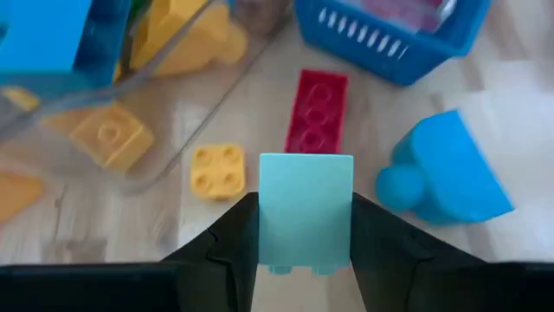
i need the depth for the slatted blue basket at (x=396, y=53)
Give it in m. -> 0.172 m
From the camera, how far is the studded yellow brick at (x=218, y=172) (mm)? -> 164 mm
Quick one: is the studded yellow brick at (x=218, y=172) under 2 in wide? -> yes
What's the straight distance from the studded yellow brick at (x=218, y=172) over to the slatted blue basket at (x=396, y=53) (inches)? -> 5.1 in
